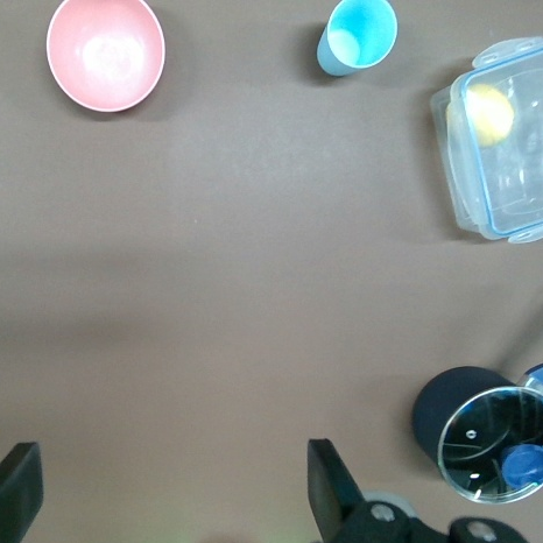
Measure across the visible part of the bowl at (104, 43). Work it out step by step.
Actual span ~ 13.4 cm
Opposite edges: (48, 55), (164, 55)
Apparent span = 164 - 48 = 116 px
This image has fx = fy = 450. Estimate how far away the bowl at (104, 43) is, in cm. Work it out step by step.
Distance from the camera = focal length * actual span / apparent span = 450 * 13.4 / 116 = 52.0 cm
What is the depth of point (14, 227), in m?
0.603
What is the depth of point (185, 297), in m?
0.629
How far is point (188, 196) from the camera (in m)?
0.600
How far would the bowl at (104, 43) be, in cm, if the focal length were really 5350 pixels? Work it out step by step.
Distance from the camera = focal length * actual span / apparent span = 5350 * 13.4 / 116 = 618.0 cm
